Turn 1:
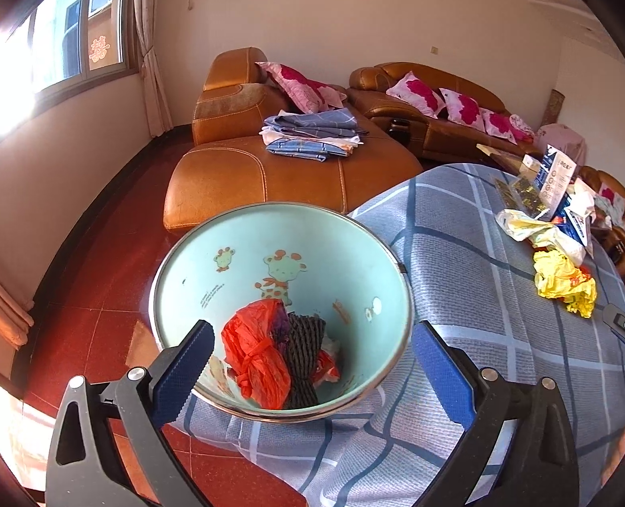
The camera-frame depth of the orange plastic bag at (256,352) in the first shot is 26.4 cm.
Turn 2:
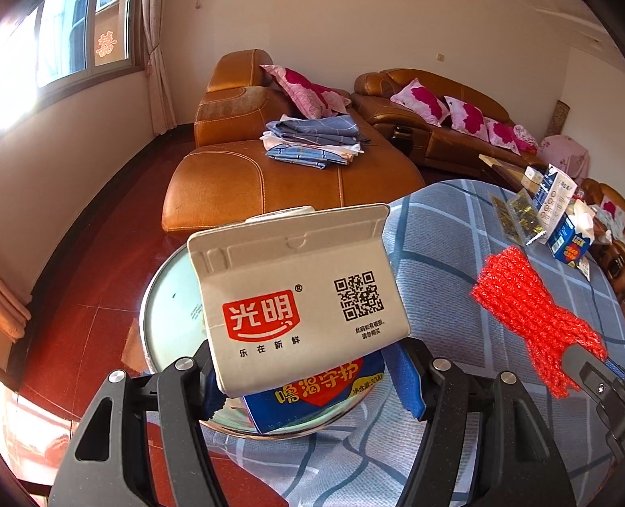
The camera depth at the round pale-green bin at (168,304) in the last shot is 19.8 cm.
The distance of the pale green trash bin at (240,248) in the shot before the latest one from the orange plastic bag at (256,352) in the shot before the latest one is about 12.4 cm.
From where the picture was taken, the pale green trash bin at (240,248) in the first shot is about 28.6 cm away.
